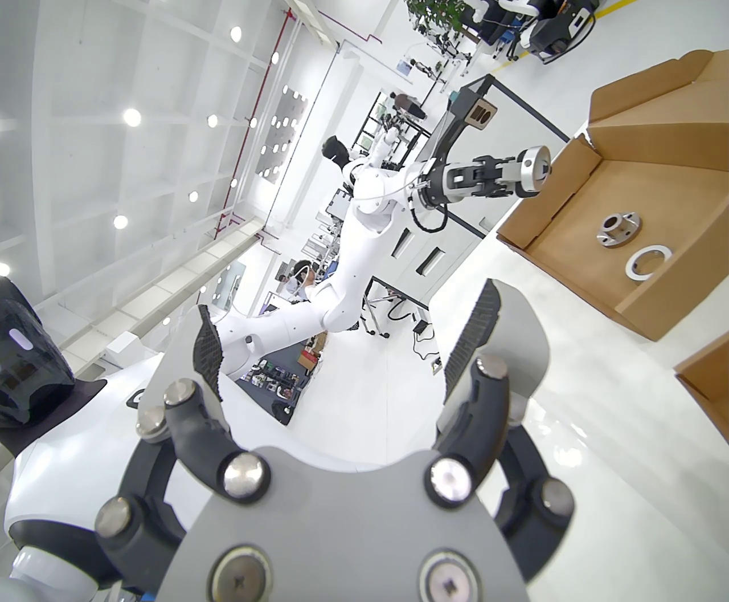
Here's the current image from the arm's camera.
Give the depth of the spot at (602, 502) relative to the camera. Round it. Write numbers in words.
=> twenty-four centimetres
Give the depth of the spot at (530, 554) relative to the camera. Round it. Write numbers in words.
=> six centimetres
Tell me how far into the scene the spot at (363, 80) sits, measured from the camera. Round it. Write numbers in words.
=> five hundred thirty-two centimetres
